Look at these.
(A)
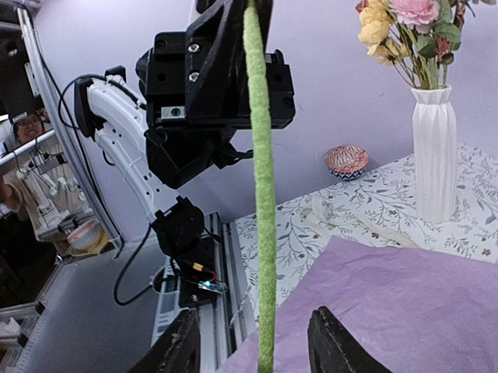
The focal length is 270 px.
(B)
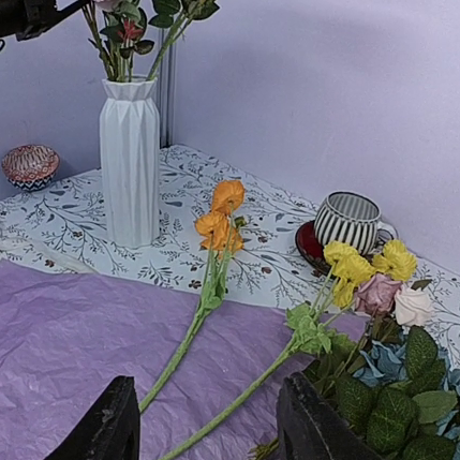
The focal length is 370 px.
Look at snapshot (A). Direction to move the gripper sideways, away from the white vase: left.
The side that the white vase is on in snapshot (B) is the left.
